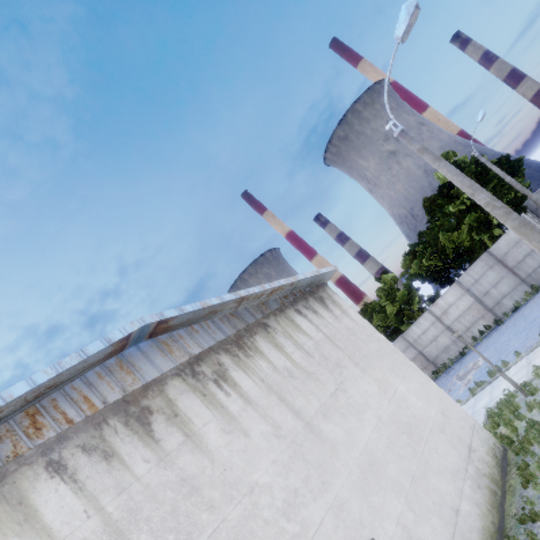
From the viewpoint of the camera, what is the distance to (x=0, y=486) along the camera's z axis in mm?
5534

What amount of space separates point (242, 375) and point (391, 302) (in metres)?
25.0

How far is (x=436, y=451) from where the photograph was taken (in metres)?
11.2

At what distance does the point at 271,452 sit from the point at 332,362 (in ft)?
13.2

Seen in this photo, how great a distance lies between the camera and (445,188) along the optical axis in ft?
110

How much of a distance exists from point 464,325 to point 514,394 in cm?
1386

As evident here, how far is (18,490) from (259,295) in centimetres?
711

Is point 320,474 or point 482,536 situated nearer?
point 320,474

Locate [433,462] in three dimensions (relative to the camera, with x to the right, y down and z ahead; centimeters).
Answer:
(423, 499, 1076)

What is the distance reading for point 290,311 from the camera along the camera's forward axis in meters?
12.6

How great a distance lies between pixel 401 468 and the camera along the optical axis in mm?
9909

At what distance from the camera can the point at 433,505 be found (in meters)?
9.53

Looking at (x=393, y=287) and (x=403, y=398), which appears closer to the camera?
(x=403, y=398)

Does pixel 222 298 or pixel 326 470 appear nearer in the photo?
pixel 326 470

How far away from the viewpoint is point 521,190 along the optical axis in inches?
1167

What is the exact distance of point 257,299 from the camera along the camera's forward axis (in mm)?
11779

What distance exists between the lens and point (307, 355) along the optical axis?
37.5ft

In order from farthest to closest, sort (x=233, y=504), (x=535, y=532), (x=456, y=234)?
1. (x=456, y=234)
2. (x=535, y=532)
3. (x=233, y=504)

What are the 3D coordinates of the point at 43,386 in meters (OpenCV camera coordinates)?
(-3.39, 1.77, 6.43)

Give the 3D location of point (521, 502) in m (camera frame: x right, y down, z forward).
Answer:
(6.40, 5.94, 10.49)

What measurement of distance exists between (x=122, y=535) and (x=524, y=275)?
27880 mm

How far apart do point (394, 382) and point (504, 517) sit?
4297 mm

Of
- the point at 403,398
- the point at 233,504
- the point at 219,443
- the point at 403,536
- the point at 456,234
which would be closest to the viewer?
the point at 233,504
